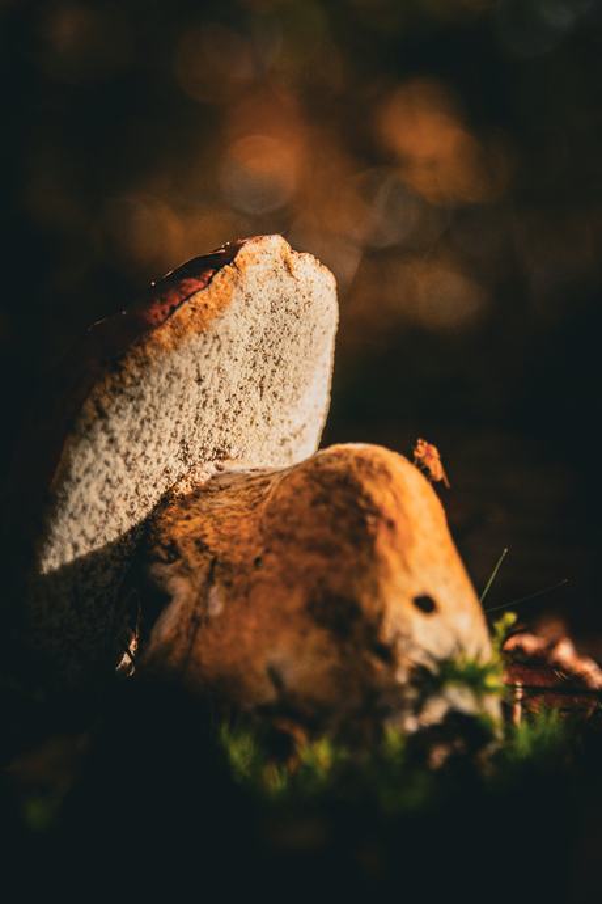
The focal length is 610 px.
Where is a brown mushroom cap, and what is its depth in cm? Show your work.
Location: (310, 588)
Edge pixels: (140, 591), (470, 586)
Apparent size = sqrt((470 - 140)^2 + (591 - 586)^2) = 330 px
True size ≈ 6.5 cm
Distance from the camera = focal length * true size / apparent size = 610 * 6.5 / 330 = 12.0 cm
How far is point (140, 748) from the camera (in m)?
0.116
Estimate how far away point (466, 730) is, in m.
0.115
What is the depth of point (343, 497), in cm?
12.2
